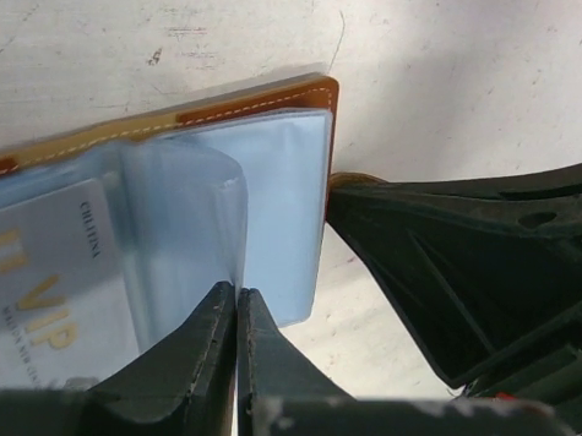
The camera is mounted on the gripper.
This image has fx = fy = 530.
What's nearer the camera in this picture, the spot at <158, 289> or the spot at <22, 119>?
The spot at <22, 119>.

What's nearer the camera in this picture, the spot at <412, 322> or the pale grey card at pixel <3, 285>?
The pale grey card at pixel <3, 285>.

What's nearer the camera in this picture, the spot at <446, 7> or the spot at <563, 225>?
The spot at <563, 225>.

Give the 3D distance separating the pale blue pocket leaf at pixel <211, 212> and the pale grey card at pixel <3, 285>. Use millimeters.
57 mm.

